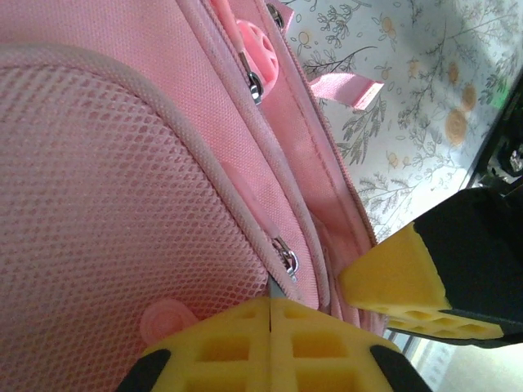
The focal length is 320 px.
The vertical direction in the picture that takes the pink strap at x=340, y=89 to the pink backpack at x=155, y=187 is down.
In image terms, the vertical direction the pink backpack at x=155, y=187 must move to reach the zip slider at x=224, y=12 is up.
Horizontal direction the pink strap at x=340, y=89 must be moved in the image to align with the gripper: left.
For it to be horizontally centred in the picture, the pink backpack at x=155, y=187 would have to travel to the right.
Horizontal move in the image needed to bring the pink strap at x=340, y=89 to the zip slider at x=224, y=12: left.
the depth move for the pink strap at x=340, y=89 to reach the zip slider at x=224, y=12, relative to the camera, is closer
